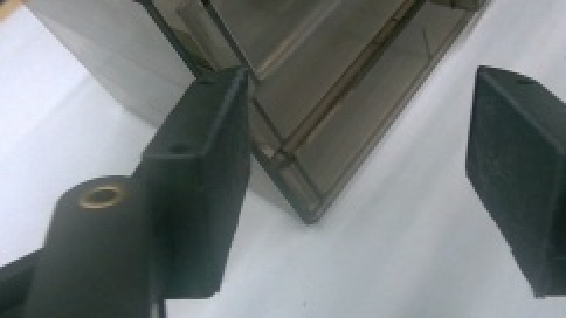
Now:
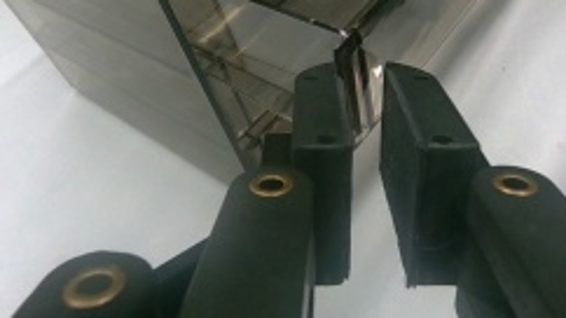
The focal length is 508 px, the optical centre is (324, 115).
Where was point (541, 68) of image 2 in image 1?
out of view
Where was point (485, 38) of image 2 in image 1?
[544, 24]
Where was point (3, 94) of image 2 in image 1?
[58, 114]
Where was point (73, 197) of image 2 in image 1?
hidden
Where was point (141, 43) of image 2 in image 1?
[161, 67]
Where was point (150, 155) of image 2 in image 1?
hidden
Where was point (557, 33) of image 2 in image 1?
out of view
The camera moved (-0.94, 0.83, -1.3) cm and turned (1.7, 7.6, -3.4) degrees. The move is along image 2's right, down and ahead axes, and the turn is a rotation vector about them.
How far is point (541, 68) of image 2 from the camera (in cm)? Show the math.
Same point in image 1: out of view, so can't triangulate
Depth by eye ≈ 20.8 cm
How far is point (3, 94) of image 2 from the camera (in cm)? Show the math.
Same point in image 1: (58, 114)
Lens distortion: small
Corrected for the turn = (58, 114) rotated by (-1.7, -7.6, 3.4) degrees = (-35, 110)
Disparity in x = -35 − 3 = -38 px
Pixels from centre = -35 − 324 = -359 px
Depth = (focal length × move right − pixels from centre × move ahead) ÷ disparity = (508 × (-0.94) − (-359) × (-1.3)) ÷ (-38) = (-477.52 − 466.7) ÷ (-38) = -944.22 ÷ (-38) = 24.8 cm
